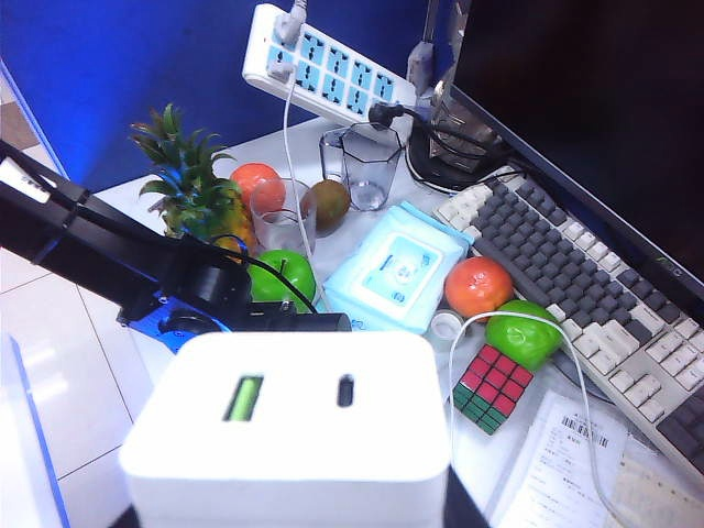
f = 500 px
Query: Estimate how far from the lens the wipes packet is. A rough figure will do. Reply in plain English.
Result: Roughly 0.61 m.
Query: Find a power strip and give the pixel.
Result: (331,66)
